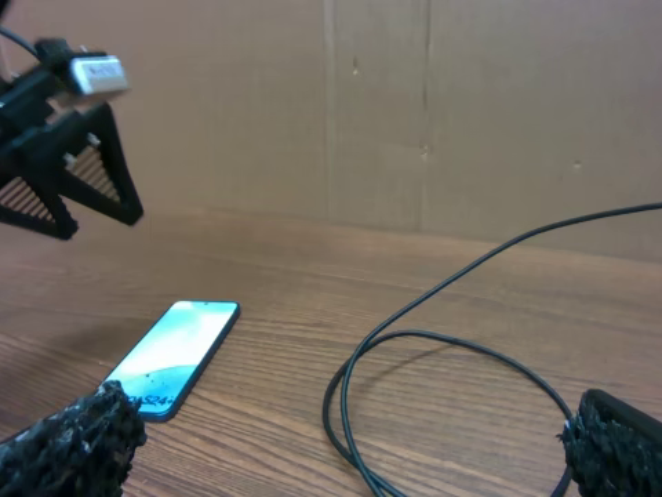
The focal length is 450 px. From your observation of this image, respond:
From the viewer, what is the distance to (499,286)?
49.7 cm

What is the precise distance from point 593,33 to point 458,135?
0.185m

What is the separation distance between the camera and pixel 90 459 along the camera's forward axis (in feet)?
0.263

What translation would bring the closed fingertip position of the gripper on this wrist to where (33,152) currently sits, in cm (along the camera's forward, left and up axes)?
(16.2, 17.0, 8.7)

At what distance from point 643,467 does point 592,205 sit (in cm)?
55.0

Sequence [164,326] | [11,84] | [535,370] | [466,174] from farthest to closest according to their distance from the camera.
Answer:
[466,174] → [164,326] → [535,370] → [11,84]

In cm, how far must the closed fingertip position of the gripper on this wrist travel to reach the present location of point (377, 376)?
29.5

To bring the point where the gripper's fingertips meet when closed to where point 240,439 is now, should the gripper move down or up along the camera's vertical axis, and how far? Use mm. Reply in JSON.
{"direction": "down", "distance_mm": 104}

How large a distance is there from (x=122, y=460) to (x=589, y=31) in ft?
1.895

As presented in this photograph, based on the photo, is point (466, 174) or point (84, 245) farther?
point (84, 245)

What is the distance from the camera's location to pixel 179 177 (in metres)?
0.805

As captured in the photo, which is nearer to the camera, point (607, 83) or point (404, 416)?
point (404, 416)

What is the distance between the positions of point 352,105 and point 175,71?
0.307 meters

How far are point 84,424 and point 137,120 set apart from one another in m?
0.819

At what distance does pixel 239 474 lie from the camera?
0.302m

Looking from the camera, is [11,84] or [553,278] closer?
[11,84]

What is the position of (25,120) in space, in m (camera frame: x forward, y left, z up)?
(0.270, 0.177, 0.074)

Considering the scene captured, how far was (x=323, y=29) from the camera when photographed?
1.978 ft

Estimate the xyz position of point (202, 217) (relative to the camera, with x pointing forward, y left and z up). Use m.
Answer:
(0.756, 0.211, 0.051)

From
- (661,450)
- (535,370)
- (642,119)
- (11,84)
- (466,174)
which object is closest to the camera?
(661,450)

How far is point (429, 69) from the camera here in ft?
1.845

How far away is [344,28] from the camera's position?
59.0 cm

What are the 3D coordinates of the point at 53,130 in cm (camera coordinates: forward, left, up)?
(26.5, 15.8, 6.7)

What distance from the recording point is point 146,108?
0.781m

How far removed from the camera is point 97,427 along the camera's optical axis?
0.270ft

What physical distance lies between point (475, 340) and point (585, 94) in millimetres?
321

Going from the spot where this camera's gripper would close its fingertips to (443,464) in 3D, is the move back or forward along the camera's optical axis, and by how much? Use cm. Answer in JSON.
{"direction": "forward", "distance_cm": 20.0}
